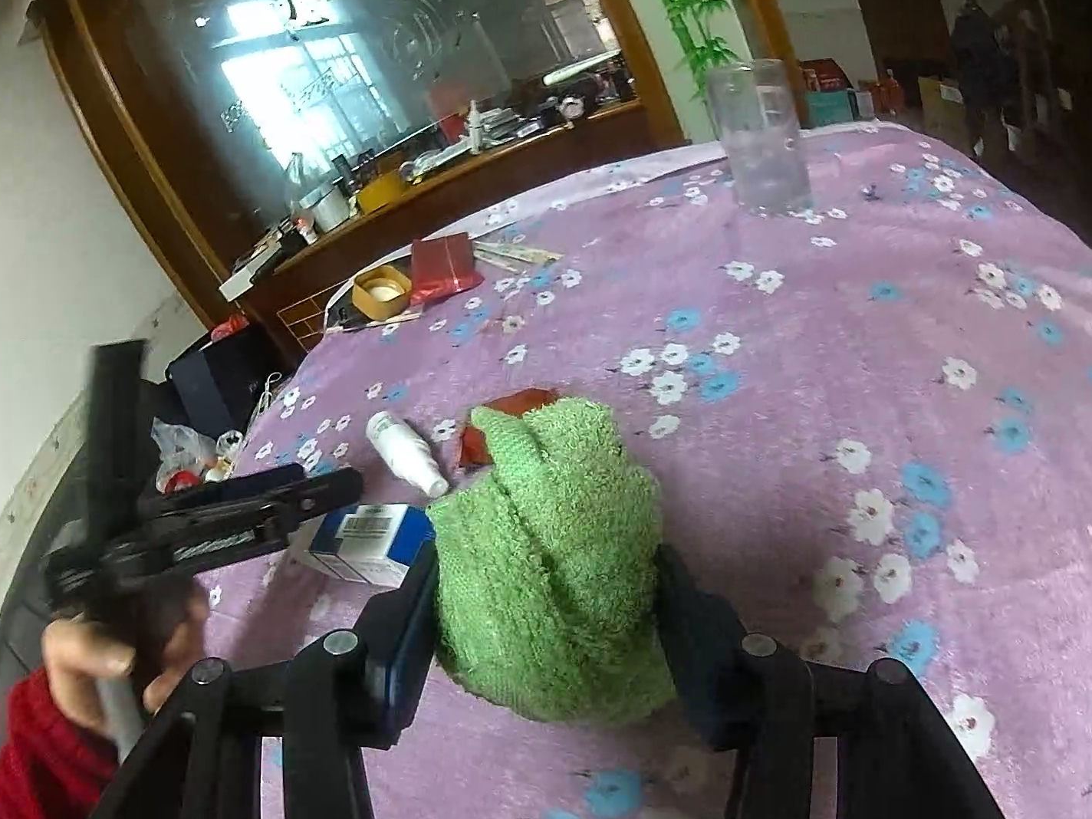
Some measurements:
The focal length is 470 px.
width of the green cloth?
approx. 5 cm
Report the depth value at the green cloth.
approx. 10 cm
